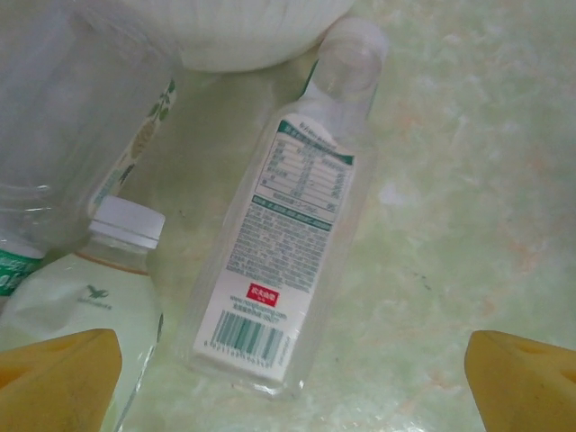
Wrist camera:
- Is it untrue that the green label at [16, 267] is not left of the white label at [265, 287]?
- yes
- Which way, left or right, should the green label at [16, 267] be pushed, as seen from the camera, to bring it to the middle of the picture?
- right
